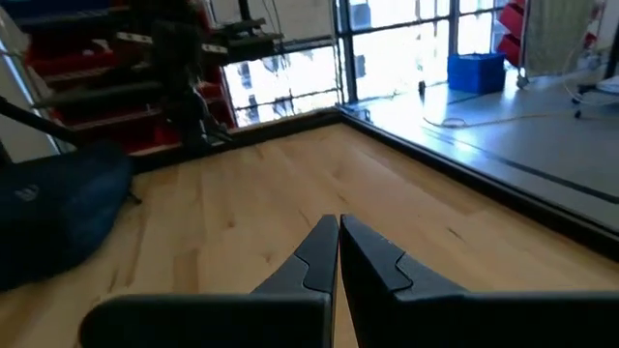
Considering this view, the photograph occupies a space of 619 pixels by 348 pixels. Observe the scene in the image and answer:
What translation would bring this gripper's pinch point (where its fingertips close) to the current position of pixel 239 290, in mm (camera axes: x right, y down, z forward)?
(-82, 100, 213)

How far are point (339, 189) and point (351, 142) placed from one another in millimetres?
203

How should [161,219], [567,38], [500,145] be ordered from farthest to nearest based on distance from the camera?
[567,38], [500,145], [161,219]

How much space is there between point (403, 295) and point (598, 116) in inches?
149.79

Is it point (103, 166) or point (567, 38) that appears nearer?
point (103, 166)

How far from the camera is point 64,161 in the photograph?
498 millimetres

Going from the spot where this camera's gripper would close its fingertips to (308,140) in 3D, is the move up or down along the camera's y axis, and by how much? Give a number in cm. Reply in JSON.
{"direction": "up", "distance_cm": 9.6}

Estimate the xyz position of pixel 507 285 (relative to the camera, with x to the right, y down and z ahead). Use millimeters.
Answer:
(180, 100, 282)

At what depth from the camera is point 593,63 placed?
341.5 cm

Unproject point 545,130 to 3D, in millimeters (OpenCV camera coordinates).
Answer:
(2067, -395, 2707)

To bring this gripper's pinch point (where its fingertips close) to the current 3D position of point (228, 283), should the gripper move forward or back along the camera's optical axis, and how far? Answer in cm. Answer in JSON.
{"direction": "forward", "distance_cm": 22.3}

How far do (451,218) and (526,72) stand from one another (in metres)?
4.219

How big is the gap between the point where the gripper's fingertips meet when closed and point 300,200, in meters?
0.362

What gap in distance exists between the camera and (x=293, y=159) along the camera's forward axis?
0.614 meters

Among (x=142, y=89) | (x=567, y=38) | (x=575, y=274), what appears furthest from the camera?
(x=567, y=38)

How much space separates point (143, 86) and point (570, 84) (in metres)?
4.274

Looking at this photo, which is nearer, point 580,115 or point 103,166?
point 103,166

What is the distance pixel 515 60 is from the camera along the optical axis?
3725 mm

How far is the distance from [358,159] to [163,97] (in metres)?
0.416

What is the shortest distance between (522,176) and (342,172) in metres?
2.122

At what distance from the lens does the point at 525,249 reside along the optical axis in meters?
0.318

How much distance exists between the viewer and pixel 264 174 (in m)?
0.571

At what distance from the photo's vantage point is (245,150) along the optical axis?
706 millimetres

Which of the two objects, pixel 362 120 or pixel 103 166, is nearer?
pixel 103 166

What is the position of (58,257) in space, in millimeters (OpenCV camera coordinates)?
(-309, 102, 382)

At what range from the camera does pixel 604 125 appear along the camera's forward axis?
8.605ft

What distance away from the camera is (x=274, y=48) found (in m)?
1.153
